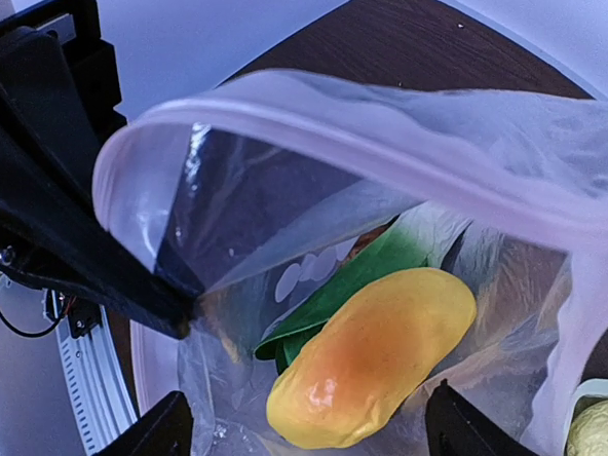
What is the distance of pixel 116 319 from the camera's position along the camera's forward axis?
0.42 metres

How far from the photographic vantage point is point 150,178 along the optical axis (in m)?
0.06

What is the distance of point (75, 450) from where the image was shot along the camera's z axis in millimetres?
360

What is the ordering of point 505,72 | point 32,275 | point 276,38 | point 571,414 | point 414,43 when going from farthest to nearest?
point 276,38 → point 414,43 → point 505,72 → point 571,414 → point 32,275

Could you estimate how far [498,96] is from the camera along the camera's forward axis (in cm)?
35.8

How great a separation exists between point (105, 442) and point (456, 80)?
66.1 centimetres

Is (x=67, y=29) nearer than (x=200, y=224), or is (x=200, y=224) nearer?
(x=200, y=224)

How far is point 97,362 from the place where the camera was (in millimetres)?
406

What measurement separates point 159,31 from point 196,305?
552 mm

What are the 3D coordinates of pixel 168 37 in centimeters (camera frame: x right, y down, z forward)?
(-21.7, -30.5, 47.3)

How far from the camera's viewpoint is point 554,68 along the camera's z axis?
1.139 feet

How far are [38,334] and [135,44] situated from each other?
516 millimetres

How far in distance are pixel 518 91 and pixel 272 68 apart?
36.1cm

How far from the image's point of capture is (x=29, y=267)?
7.8 cm

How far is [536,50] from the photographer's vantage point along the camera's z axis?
367 millimetres

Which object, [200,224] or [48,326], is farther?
[48,326]

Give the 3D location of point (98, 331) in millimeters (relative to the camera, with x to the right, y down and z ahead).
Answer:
(-294, 149, 424)

